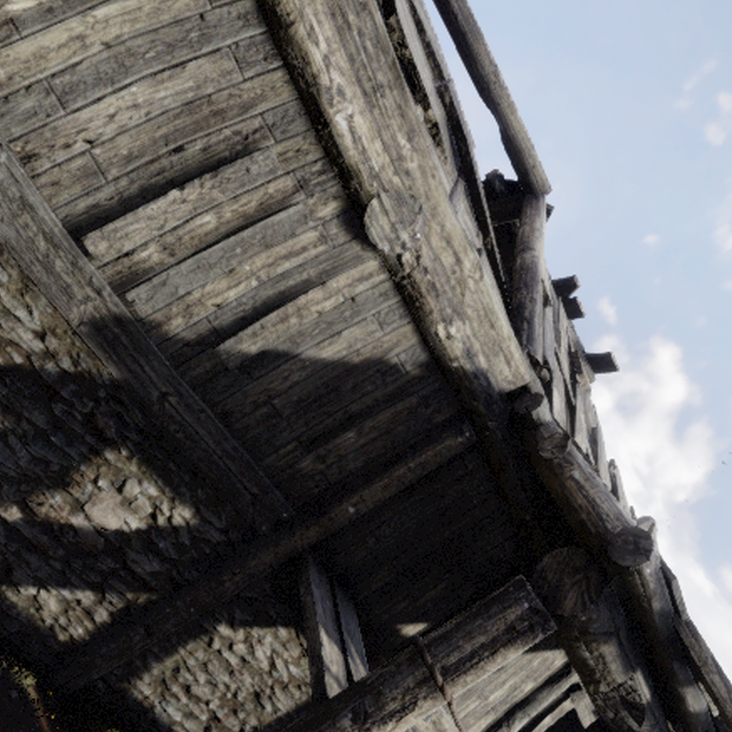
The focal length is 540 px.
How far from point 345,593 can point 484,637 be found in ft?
7.87

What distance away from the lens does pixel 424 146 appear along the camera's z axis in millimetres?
4678

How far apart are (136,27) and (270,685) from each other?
6429 mm

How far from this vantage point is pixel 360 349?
5113 mm

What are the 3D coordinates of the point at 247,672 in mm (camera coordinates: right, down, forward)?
(-1315, 3415, 5912)

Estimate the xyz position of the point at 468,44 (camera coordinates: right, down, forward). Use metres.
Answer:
(1.64, -5.11, 8.63)

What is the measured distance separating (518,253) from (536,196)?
2.27m

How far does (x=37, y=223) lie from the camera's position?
398 centimetres

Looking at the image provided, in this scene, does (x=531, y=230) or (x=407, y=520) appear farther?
(x=531, y=230)

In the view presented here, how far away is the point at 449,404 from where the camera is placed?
18.3 ft

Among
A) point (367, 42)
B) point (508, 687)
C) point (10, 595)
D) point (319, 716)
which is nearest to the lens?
point (319, 716)

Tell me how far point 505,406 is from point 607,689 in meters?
2.69

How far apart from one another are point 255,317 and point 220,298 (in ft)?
1.10

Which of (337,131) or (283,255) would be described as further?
(283,255)

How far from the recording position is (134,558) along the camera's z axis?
5060 millimetres

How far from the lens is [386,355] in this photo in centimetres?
522

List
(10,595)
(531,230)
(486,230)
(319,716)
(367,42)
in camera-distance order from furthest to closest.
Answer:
(531,230) → (486,230) → (10,595) → (367,42) → (319,716)

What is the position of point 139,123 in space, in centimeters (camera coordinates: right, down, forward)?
(-164, -177, 403)

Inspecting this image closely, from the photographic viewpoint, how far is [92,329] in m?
4.29

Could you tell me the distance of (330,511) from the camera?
5.50 m

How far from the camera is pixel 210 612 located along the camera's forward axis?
18.1 feet

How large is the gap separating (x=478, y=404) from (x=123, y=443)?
3.38 metres

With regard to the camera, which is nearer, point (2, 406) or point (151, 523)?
point (2, 406)
